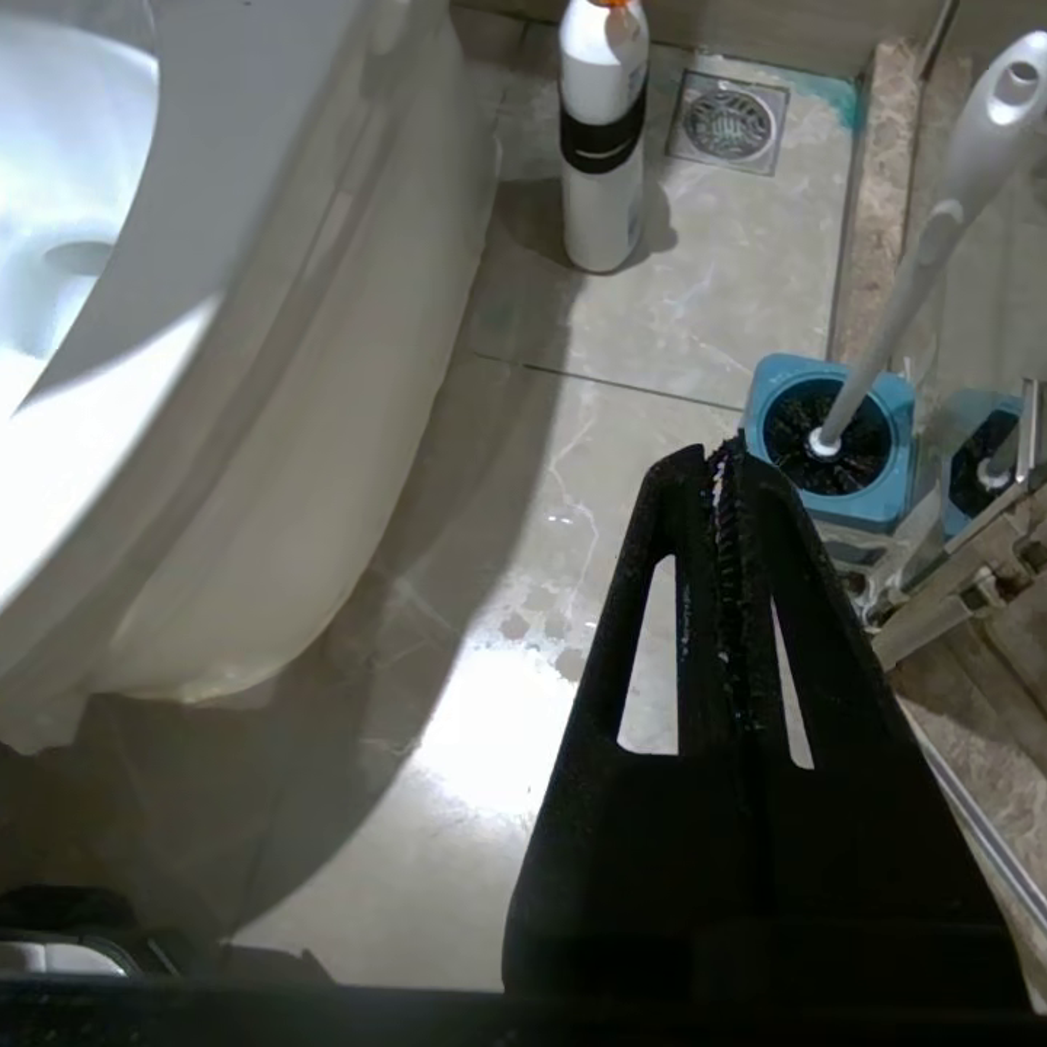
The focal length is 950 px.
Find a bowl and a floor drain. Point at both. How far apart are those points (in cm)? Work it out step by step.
Bowl: pixel (166, 480), depth ≈ 34.8 cm
Floor drain: pixel (733, 121), depth ≈ 86.2 cm
Offset in the image plane ≈ 44.8 cm
Depth offset = 86.2 - 34.8 = 51.4 cm
Total distance = sqrt(offset in the image plane^2 + depth offset^2) = sqrt(44.8^2 + 51.4^2) = 68.2 cm
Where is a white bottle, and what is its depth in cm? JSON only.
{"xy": [601, 138], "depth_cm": 65.1}
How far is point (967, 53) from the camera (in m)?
0.756
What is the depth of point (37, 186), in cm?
52.4
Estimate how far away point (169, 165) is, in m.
0.344
